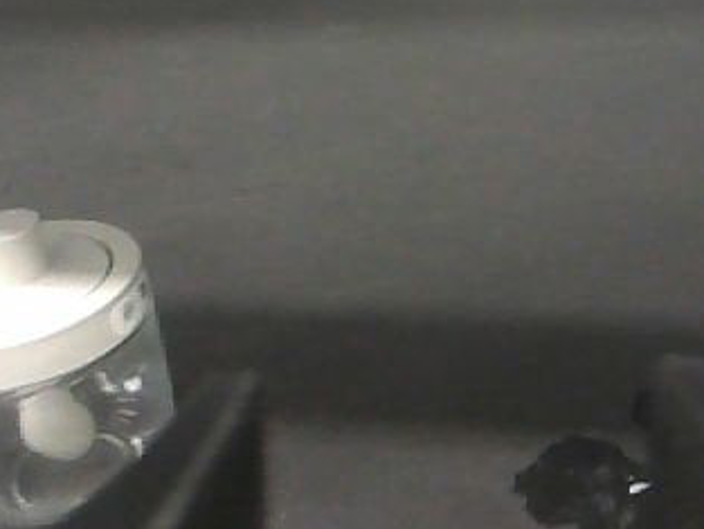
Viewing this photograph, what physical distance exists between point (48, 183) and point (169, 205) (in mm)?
87

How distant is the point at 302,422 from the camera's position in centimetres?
43.5

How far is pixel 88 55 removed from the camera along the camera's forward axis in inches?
32.84

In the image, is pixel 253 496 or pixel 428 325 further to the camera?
pixel 428 325

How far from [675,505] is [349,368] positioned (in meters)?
0.356

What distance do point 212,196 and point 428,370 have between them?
20.4 cm

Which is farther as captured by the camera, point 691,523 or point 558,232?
point 558,232

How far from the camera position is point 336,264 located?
530mm

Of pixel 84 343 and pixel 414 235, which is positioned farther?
pixel 414 235

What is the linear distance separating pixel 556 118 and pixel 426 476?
30.3 centimetres

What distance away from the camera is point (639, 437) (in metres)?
0.402

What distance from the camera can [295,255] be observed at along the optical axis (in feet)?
1.781

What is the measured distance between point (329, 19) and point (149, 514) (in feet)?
2.567

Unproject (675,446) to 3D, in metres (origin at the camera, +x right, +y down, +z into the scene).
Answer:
(0.030, 0.017, 0.104)

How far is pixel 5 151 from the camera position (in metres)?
0.694

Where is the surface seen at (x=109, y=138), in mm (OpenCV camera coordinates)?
(-146, -77, 692)

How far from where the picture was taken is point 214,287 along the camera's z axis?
526 mm

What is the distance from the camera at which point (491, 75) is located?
2.325ft

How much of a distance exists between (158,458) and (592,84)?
2.021ft

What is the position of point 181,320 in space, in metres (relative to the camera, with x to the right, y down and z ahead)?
(-0.074, 0.024, 0.505)

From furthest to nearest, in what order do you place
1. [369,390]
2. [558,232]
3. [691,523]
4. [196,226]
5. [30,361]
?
[196,226] → [558,232] → [369,390] → [30,361] → [691,523]

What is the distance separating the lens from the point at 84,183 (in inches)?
25.28

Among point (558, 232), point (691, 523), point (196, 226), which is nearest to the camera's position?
point (691, 523)
